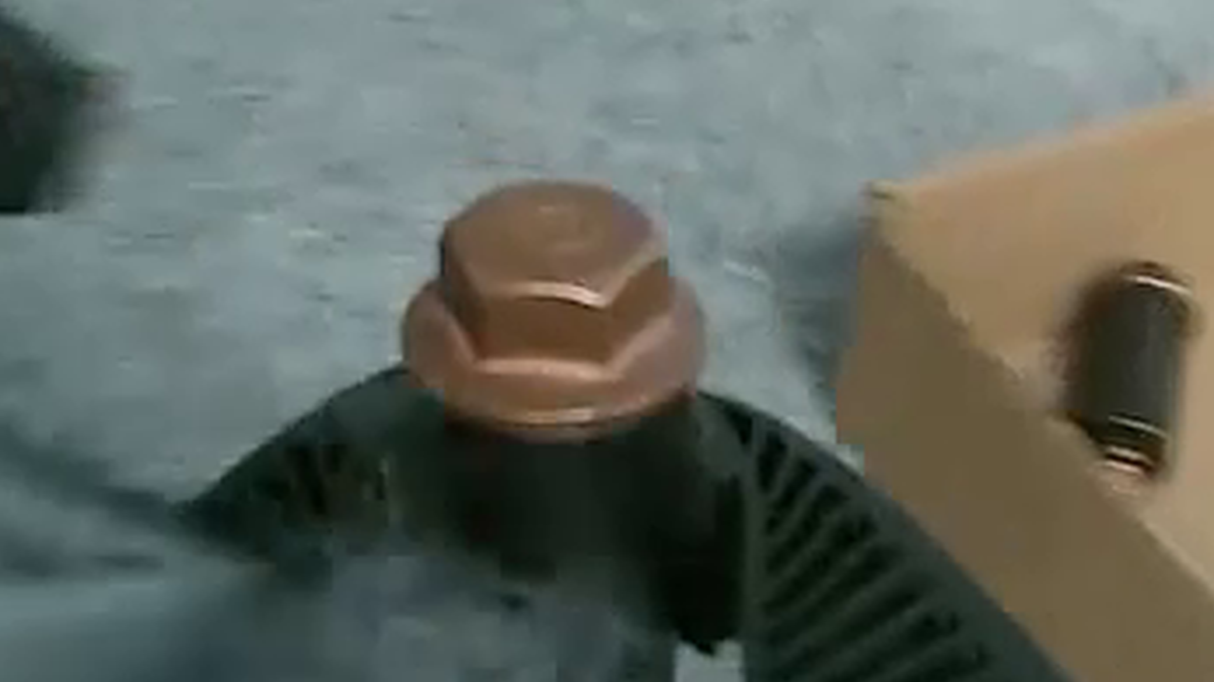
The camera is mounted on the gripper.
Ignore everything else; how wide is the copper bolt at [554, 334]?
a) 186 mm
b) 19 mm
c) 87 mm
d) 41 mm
b) 19 mm
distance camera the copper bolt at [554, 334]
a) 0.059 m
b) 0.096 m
b) 0.096 m
